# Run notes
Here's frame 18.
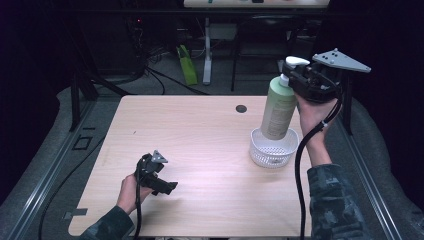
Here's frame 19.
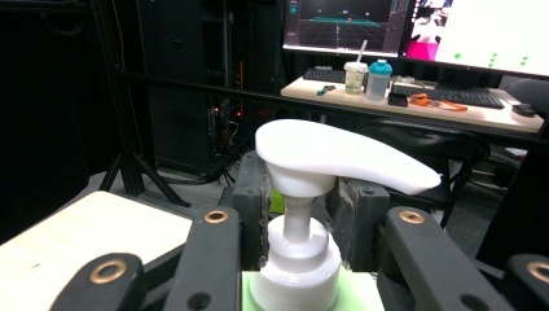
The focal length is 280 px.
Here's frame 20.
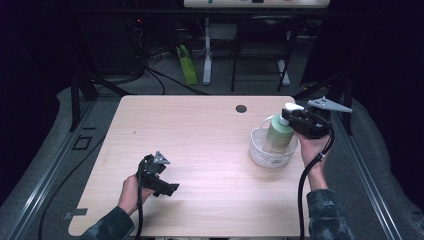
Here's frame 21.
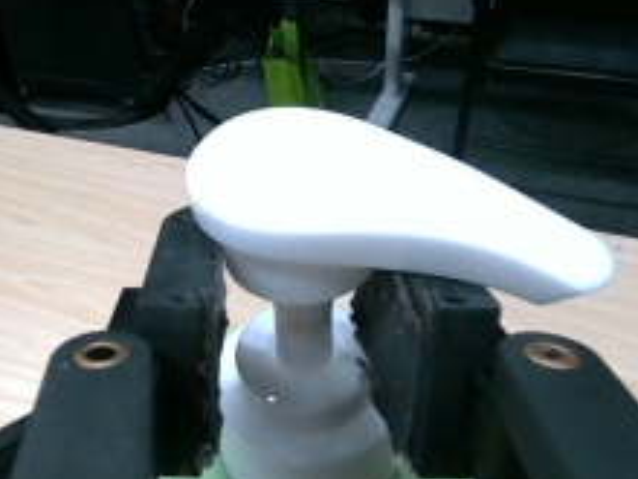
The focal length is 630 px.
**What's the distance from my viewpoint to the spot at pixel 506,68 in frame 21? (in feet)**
3.8

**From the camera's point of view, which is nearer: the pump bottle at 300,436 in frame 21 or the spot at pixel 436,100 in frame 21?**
pump bottle at 300,436 in frame 21

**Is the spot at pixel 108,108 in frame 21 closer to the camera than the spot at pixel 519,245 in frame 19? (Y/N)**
N.

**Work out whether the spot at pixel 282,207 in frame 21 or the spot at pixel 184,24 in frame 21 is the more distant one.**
spot at pixel 184,24 in frame 21

